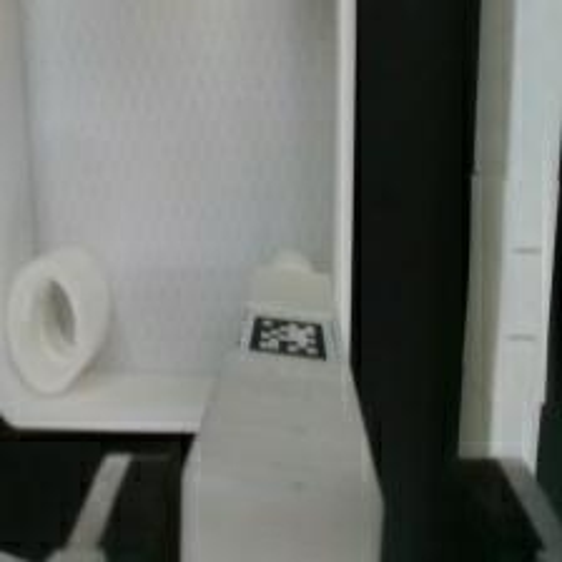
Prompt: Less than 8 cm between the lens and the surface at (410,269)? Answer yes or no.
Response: no

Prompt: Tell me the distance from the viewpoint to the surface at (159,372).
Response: about 19.5 cm

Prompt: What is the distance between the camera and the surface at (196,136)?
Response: about 18.4 cm

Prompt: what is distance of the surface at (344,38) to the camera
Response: about 15.1 cm

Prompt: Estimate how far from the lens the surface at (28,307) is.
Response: about 16.2 cm

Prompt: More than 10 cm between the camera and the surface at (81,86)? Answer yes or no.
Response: yes

